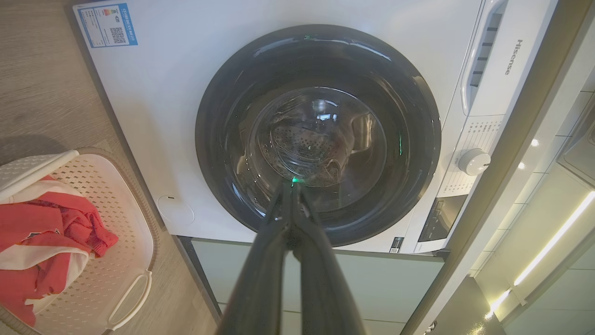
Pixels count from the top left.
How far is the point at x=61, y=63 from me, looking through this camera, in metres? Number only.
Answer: 0.407
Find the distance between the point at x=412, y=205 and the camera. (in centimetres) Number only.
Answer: 47.5
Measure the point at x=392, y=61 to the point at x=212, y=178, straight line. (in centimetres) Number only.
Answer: 41.1
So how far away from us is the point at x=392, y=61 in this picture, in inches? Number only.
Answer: 13.2
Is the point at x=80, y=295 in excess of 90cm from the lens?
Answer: no
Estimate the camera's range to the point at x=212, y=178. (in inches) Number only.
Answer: 19.6
